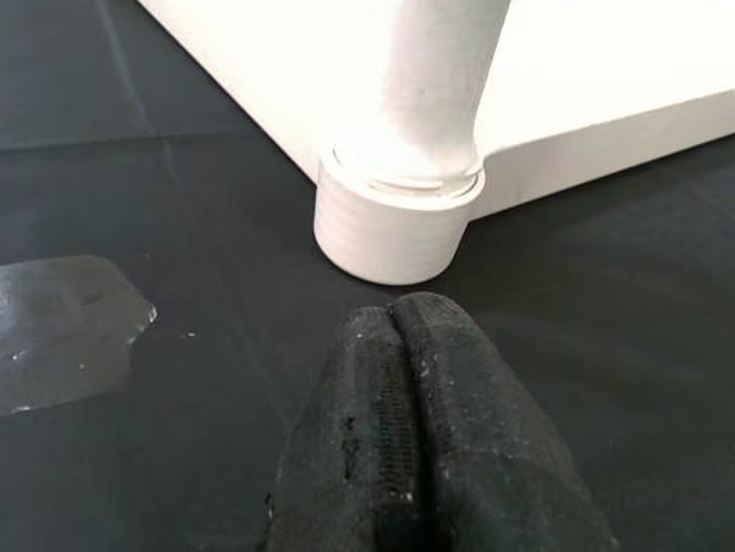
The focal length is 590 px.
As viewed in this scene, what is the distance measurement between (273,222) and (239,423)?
0.087 meters

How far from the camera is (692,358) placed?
0.680 ft

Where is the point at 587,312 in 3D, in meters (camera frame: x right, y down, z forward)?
(0.080, 0.013, 0.213)

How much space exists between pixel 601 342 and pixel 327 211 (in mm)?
104

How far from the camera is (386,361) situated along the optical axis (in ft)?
0.244

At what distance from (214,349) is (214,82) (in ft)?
0.570

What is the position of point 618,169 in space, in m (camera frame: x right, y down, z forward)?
(0.122, -0.052, 0.285)

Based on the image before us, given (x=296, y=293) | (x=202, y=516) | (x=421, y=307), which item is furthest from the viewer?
(x=296, y=293)

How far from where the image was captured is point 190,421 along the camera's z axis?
0.152m

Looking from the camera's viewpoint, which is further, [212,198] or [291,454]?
[212,198]

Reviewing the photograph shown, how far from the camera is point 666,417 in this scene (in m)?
0.185

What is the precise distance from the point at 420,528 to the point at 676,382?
0.169m

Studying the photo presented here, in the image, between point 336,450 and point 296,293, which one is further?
point 296,293

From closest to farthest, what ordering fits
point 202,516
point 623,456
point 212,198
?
point 202,516, point 623,456, point 212,198

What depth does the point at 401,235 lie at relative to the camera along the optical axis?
0.183 m

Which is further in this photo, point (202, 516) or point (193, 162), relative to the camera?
point (193, 162)

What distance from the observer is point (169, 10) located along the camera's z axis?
12.31 inches

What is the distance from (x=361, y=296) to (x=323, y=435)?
0.439ft

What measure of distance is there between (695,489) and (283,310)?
130 millimetres

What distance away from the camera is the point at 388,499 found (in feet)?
0.192

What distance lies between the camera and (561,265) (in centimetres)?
22.9

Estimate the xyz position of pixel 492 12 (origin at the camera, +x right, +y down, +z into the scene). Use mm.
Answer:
(31, -65, 144)

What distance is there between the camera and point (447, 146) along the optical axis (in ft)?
0.563
